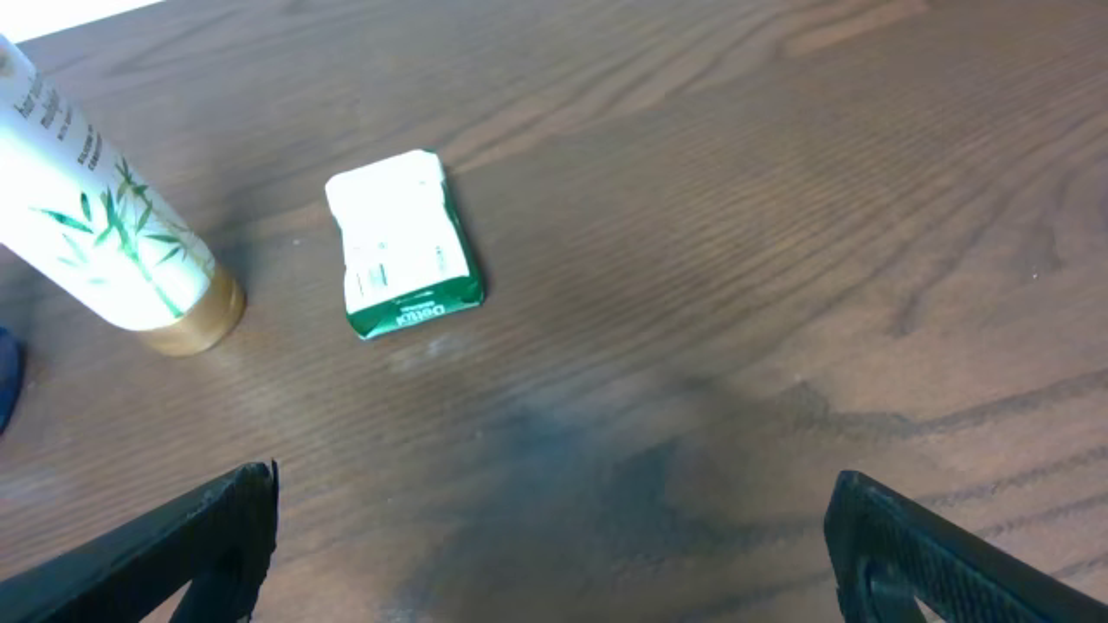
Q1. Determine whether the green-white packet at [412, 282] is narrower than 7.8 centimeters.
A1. Yes.

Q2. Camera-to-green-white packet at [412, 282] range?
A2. 23.3 centimeters.

